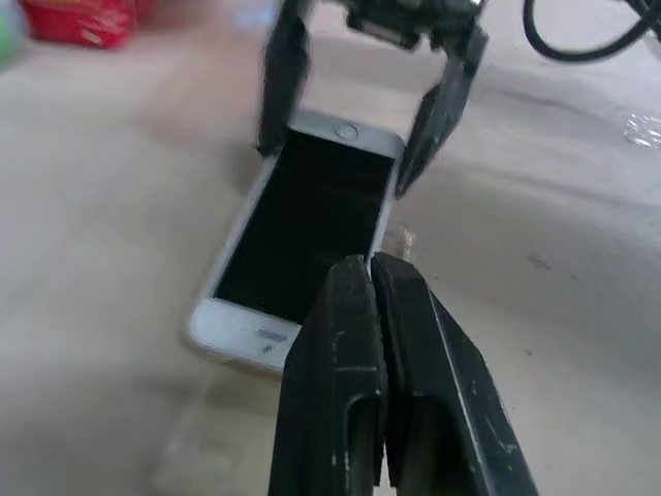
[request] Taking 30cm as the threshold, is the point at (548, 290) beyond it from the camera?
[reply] no
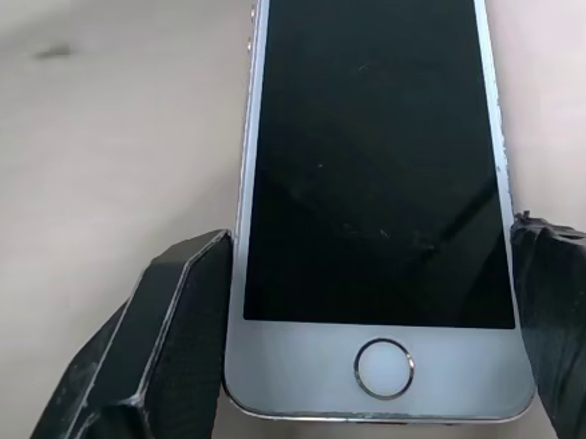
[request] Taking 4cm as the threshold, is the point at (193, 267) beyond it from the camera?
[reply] yes
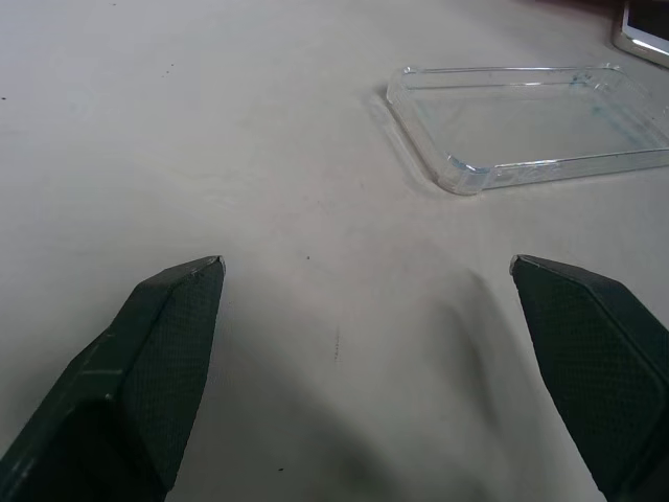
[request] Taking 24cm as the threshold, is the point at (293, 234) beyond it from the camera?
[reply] no
